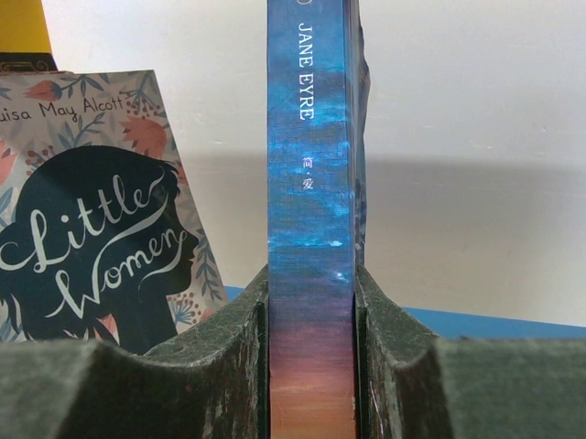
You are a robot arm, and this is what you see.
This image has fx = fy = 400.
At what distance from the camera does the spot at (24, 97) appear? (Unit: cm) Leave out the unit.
21.5
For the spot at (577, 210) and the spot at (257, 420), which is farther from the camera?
spot at (577, 210)
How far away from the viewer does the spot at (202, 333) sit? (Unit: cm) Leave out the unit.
8.6
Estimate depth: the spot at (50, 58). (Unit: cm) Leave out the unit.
31.1
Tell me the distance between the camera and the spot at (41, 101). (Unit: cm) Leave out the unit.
22.1
